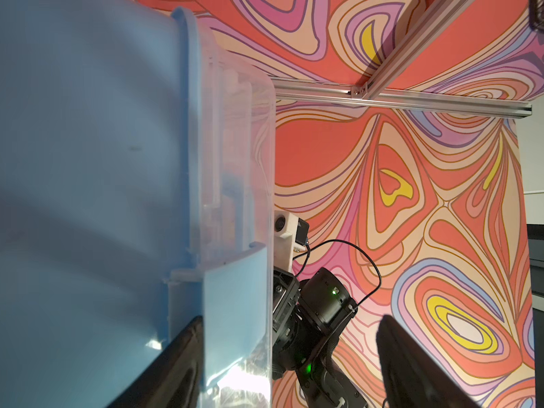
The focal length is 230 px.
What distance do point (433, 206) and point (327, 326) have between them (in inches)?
19.21

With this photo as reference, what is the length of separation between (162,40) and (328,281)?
29.1cm

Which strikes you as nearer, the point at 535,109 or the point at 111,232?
the point at 111,232

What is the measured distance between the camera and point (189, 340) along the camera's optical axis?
0.268ft

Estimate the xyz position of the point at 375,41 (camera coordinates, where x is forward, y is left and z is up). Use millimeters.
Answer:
(426, -204, 298)

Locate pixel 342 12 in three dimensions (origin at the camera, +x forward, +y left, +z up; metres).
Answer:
(0.375, -0.121, 0.305)

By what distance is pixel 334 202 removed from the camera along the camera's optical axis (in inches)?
22.48

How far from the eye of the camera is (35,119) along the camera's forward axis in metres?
0.080

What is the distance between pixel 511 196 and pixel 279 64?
0.727 metres

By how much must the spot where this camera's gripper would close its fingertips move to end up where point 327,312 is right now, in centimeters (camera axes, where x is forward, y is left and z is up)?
(20.0, -6.7, -8.3)

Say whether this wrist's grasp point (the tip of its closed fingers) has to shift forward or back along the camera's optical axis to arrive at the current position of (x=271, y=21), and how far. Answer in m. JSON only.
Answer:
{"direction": "forward", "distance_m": 0.303}

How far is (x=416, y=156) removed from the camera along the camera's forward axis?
592 millimetres

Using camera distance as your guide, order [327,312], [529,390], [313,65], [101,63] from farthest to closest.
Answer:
[529,390] > [313,65] > [327,312] > [101,63]

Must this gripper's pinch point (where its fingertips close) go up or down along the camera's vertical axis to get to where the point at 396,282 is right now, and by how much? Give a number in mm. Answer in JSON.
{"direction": "down", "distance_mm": 139}

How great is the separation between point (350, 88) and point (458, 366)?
729 millimetres

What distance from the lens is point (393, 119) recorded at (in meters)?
0.598

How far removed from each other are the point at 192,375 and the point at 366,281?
56.0 centimetres

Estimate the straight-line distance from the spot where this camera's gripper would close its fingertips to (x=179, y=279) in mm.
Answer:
49

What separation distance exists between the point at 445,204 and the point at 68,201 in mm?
739

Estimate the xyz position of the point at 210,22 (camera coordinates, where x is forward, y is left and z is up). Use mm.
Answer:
(406, 105, 297)

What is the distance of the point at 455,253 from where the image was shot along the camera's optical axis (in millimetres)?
576

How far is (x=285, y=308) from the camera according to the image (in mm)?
228

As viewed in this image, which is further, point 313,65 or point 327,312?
point 313,65

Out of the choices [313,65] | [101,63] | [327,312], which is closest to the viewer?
[101,63]

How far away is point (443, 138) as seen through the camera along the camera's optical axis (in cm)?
60.1

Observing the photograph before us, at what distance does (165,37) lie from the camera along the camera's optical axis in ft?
0.311

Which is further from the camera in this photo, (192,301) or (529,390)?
(529,390)
